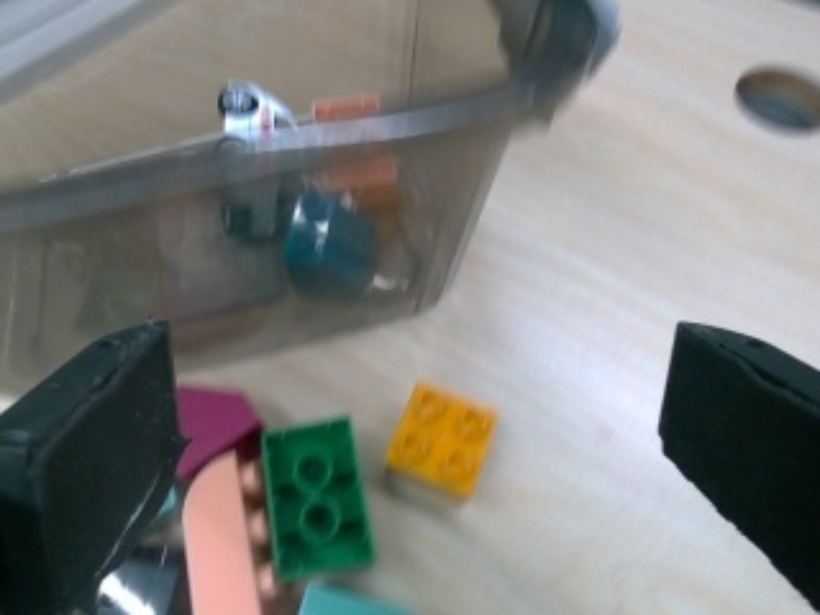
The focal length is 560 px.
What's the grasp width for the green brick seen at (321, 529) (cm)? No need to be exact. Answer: roughly 3 cm
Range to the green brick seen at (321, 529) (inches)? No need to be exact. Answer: roughly 7 in
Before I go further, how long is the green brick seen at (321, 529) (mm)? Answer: roughly 46 mm
